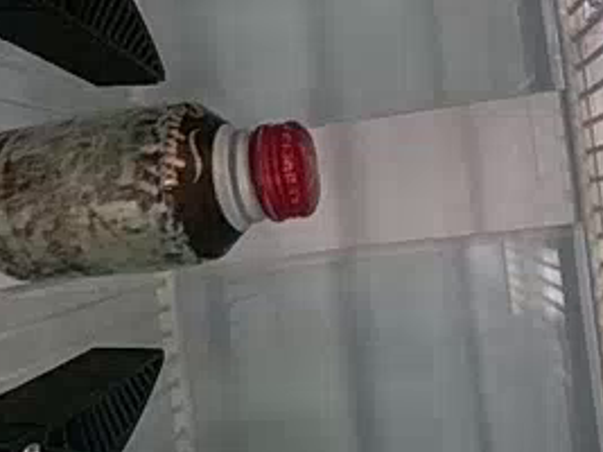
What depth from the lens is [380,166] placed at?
314mm

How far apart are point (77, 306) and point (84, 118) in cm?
11.6

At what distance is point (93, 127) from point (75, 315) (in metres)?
0.12

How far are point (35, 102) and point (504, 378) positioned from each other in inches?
12.54

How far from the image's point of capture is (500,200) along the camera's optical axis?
0.974 ft

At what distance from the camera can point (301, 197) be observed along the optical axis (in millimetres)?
180

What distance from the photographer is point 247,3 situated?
1.129ft

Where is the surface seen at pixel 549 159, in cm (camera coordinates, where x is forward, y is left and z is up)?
(28.7, -15.2, 4.1)

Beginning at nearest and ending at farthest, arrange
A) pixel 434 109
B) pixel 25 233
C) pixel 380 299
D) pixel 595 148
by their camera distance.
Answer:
pixel 25 233, pixel 595 148, pixel 434 109, pixel 380 299

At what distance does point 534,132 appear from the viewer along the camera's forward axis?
289 millimetres

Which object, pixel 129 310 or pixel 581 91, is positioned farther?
pixel 129 310

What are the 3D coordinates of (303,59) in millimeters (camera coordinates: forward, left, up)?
(337, -2, 115)

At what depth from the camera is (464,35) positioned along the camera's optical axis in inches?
12.28

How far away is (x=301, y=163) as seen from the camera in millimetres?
177

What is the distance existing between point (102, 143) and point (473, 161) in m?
0.21

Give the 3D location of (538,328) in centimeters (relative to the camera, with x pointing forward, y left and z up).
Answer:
(31.4, -15.7, -6.8)

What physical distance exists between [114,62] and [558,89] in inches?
10.41

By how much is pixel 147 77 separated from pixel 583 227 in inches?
10.02

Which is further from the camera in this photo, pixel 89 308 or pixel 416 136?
pixel 416 136

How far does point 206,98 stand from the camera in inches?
13.84

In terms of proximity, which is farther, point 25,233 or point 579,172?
point 579,172

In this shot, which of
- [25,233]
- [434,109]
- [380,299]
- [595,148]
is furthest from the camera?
[380,299]

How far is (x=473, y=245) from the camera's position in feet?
1.06
